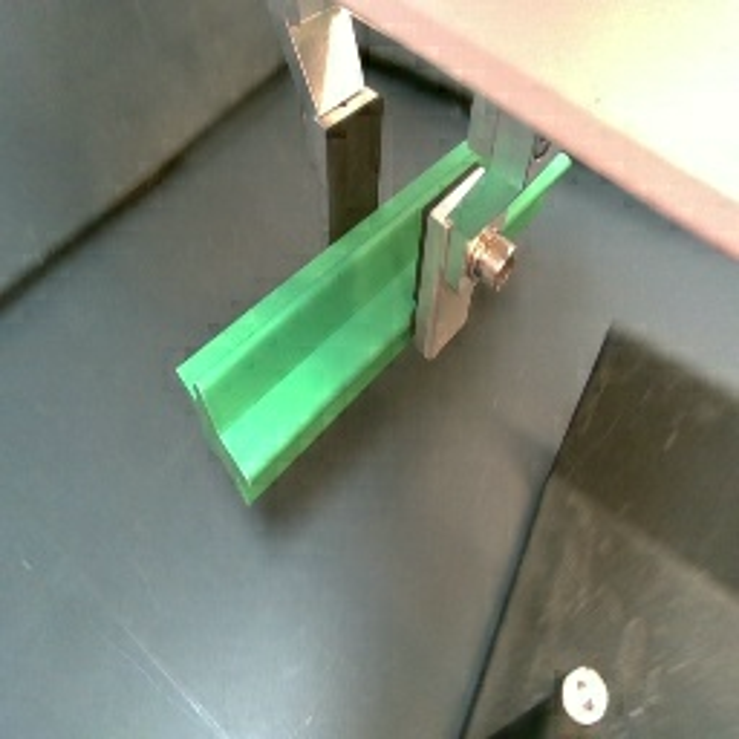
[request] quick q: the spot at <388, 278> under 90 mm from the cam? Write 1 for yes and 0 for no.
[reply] 0
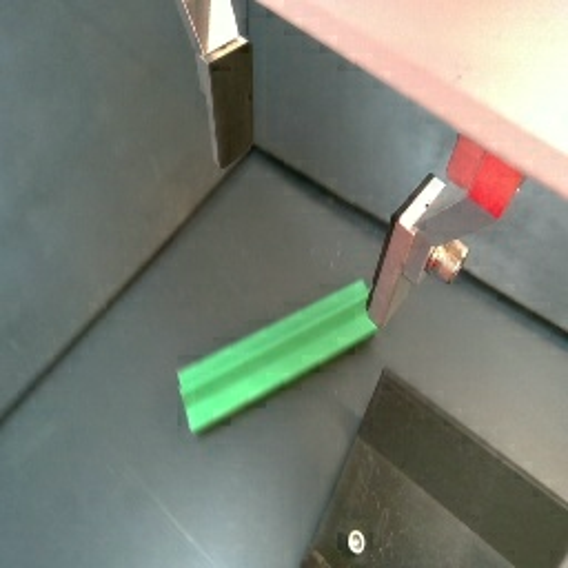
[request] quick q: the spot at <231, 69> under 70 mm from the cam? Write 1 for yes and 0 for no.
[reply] 0
